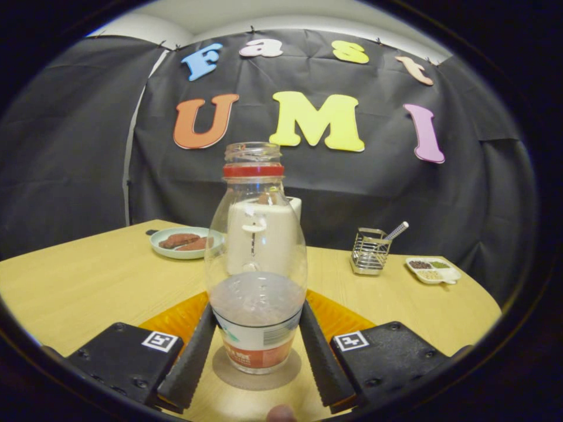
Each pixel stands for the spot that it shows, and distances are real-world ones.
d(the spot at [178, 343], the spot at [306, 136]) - 27.2in
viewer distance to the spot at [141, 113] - 29.4in
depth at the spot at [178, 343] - 2.2in
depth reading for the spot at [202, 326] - 3.2in
